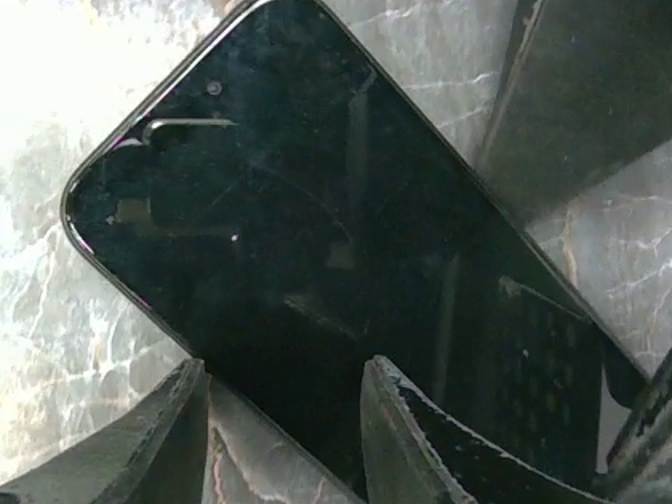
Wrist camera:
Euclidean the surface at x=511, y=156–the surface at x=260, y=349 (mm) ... 71
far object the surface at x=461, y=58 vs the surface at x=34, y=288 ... surface at x=461, y=58
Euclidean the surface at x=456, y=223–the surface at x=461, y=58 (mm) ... 40
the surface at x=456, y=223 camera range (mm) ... 160
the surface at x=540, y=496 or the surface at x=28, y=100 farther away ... surface at x=28, y=100
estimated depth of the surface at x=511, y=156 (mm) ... 161
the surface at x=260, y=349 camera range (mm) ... 151
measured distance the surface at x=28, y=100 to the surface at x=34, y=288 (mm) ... 39
